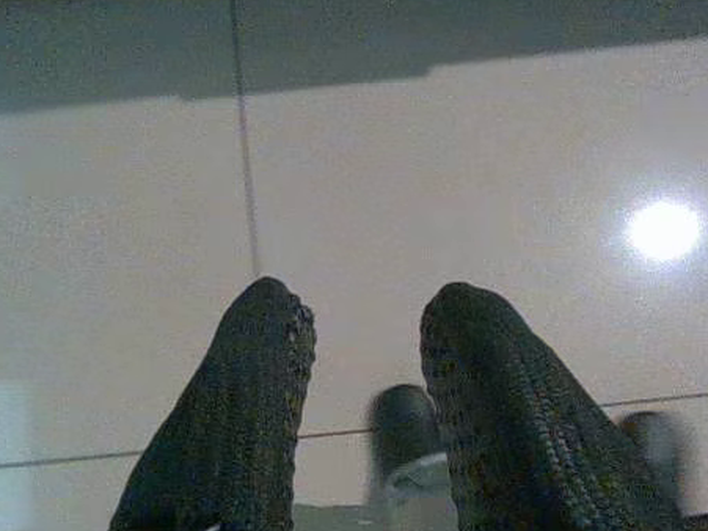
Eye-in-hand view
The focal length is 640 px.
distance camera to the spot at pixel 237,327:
86mm.
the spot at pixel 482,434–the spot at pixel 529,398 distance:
8mm.
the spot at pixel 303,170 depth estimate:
688mm.
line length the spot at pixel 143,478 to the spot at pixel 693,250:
726mm.
